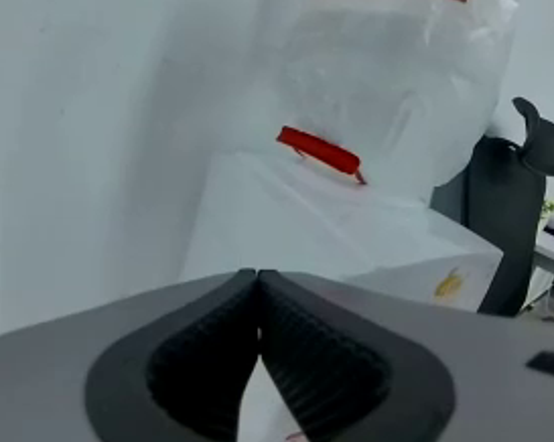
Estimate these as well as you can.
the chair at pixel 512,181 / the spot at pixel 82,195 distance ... 997mm.
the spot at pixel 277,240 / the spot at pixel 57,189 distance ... 276mm.
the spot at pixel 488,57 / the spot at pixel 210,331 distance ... 307mm.
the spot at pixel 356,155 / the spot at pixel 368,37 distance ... 104mm.
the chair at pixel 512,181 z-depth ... 761mm.
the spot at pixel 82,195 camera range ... 345mm.
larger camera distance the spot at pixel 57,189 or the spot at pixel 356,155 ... The spot at pixel 57,189.
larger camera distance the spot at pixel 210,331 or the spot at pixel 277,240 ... The spot at pixel 277,240.
